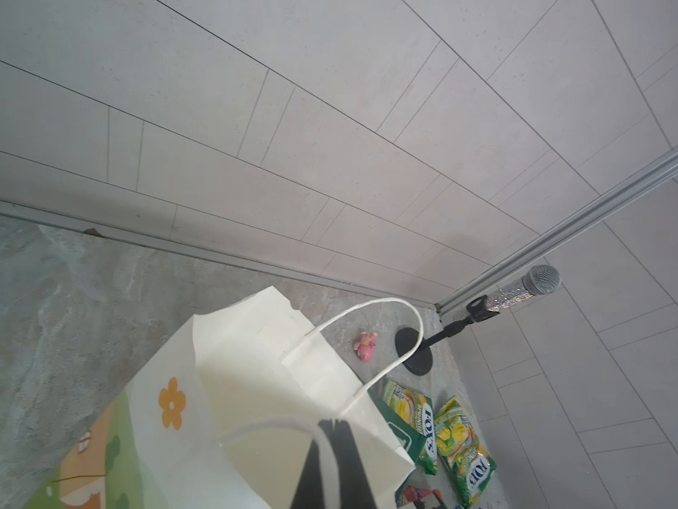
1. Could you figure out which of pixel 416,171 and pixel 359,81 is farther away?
pixel 416,171
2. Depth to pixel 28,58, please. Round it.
31 cm
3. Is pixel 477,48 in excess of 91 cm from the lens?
nope
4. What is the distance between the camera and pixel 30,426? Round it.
29 cm
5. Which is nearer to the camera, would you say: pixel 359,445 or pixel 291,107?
pixel 359,445
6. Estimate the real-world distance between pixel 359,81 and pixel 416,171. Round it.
19 cm
